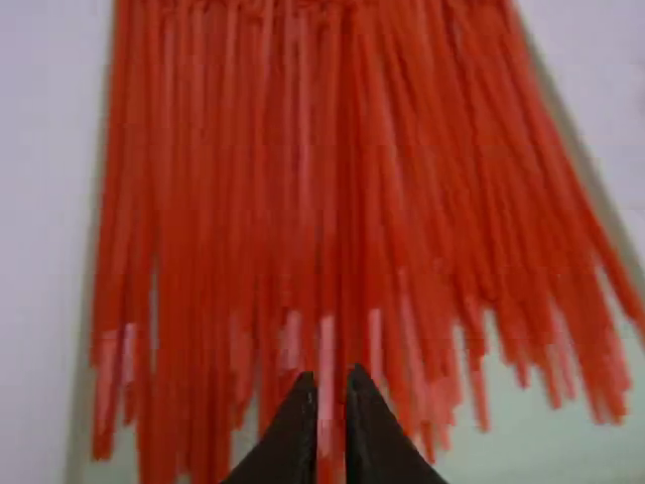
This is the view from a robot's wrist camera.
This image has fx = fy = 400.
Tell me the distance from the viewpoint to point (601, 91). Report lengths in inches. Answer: 10.3 in
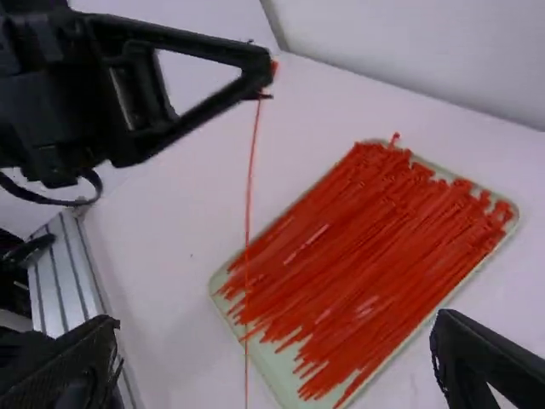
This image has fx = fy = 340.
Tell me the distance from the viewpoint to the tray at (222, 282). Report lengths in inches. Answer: 20.4 in
